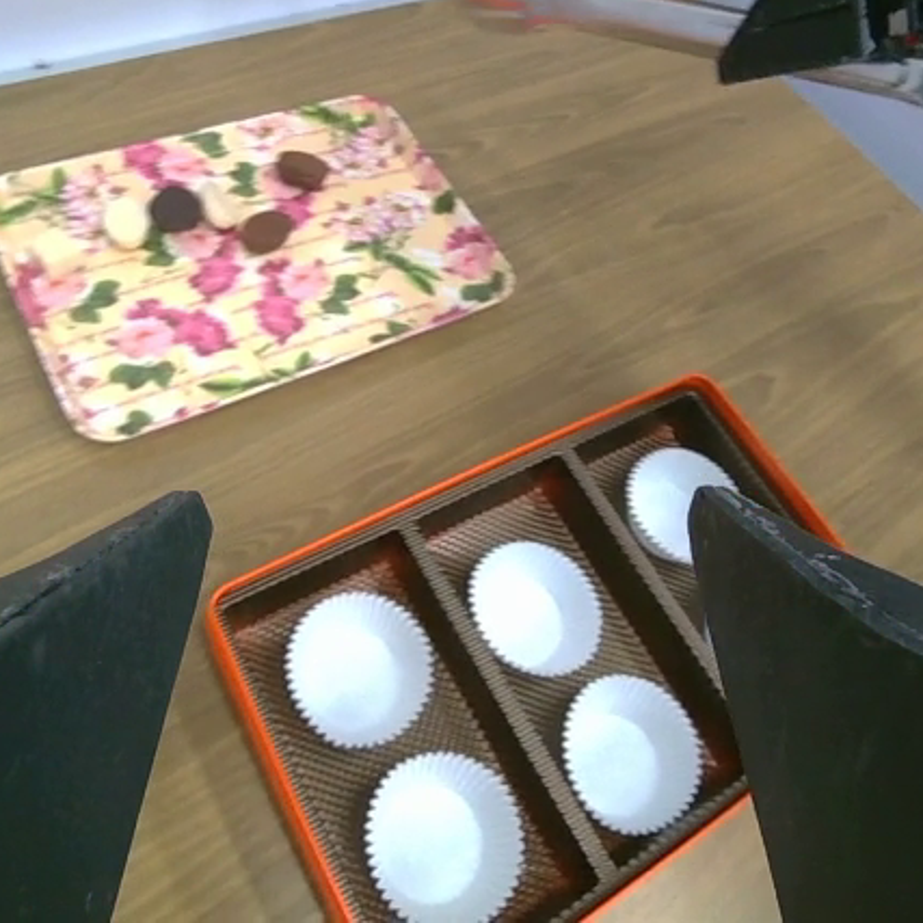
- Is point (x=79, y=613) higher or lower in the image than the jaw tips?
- In the image, point (x=79, y=613) appears lower than the jaw tips.
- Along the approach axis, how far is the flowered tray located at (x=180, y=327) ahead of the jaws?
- Looks like 28.3 cm.
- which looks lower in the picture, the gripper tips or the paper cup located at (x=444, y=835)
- In the picture, the paper cup located at (x=444, y=835) appears lower than the gripper tips.
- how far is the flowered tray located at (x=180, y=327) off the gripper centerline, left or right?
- Should be 16.3 cm to the left.
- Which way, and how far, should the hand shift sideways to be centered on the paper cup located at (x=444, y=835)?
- It comes to 0.3 cm to the left.
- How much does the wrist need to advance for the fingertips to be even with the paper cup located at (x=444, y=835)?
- Approximately 1.1 cm.
